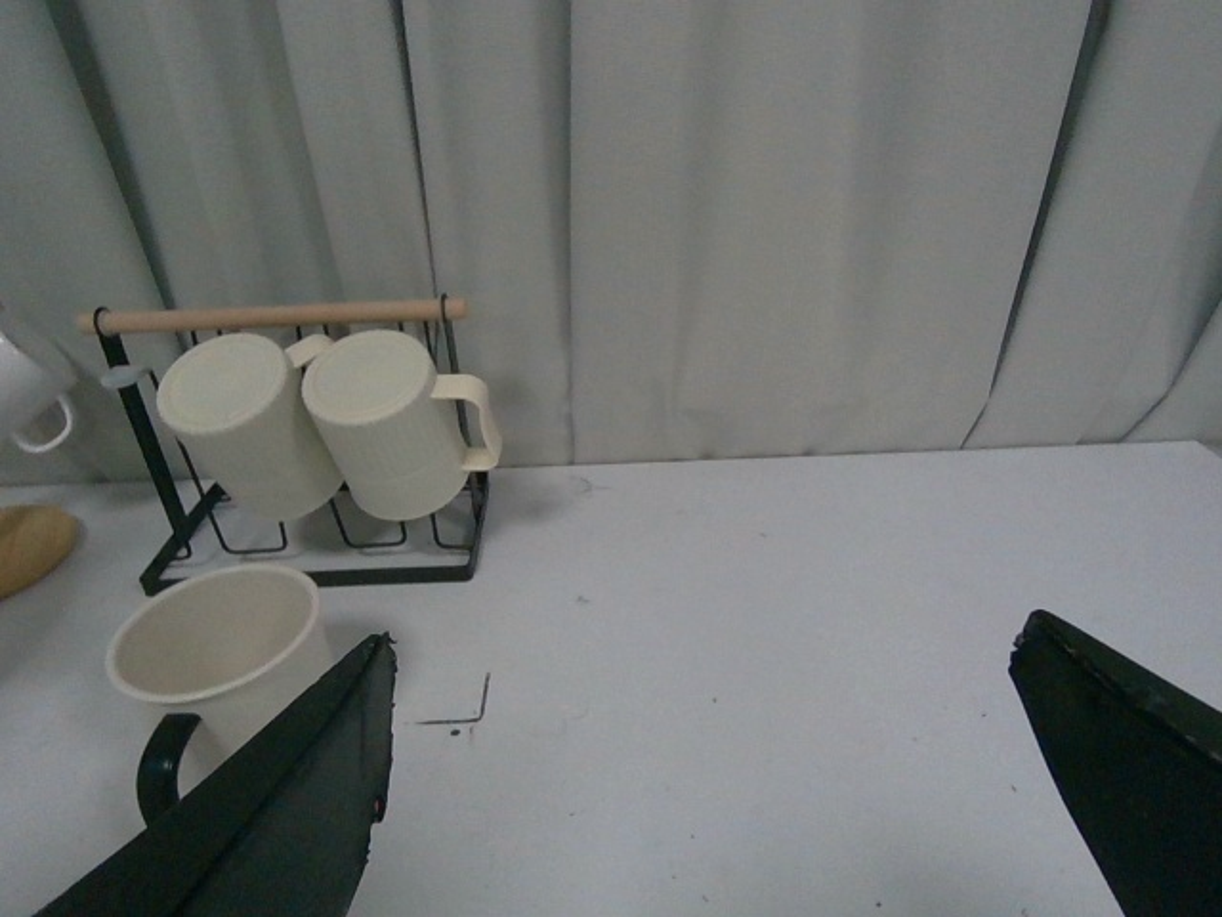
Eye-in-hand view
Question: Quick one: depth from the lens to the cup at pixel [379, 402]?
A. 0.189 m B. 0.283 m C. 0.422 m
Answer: C

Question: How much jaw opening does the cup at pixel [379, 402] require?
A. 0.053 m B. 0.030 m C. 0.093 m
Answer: C

